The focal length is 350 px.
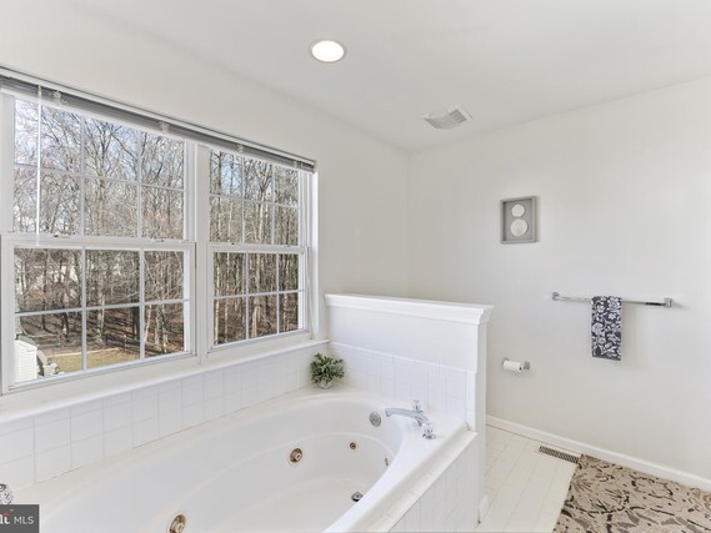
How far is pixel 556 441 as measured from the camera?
2.57 meters

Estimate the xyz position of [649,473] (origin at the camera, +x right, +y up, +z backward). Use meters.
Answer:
(1.87, -1.32, -2.22)

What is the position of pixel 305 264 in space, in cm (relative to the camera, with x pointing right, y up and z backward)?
(-36, 2, -248)

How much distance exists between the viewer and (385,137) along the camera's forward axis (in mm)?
3028

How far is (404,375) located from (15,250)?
201cm

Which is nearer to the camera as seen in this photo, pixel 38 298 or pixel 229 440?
pixel 38 298

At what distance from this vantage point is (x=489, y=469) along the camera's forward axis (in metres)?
2.31

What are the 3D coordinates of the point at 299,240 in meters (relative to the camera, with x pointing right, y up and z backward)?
(-0.40, 0.19, -2.47)

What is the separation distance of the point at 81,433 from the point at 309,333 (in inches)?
53.3

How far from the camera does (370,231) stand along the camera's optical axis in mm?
2955

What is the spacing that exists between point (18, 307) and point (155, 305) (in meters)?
0.52

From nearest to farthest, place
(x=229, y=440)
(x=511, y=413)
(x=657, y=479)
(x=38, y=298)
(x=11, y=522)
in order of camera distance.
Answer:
(x=11, y=522)
(x=38, y=298)
(x=229, y=440)
(x=657, y=479)
(x=511, y=413)

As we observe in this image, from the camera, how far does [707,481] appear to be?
81.2 inches

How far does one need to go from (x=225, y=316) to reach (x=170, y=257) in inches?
18.1

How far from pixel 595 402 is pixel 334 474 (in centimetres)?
186

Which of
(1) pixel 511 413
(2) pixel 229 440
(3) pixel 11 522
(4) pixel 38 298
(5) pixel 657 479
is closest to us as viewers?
(3) pixel 11 522

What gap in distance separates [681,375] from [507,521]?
1407 mm

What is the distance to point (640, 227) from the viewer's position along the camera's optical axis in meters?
2.27

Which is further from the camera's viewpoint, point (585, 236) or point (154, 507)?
point (585, 236)

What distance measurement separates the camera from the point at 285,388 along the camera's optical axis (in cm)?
227

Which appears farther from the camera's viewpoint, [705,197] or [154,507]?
[705,197]

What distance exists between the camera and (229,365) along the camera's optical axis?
196 centimetres

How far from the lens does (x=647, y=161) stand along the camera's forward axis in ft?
7.37
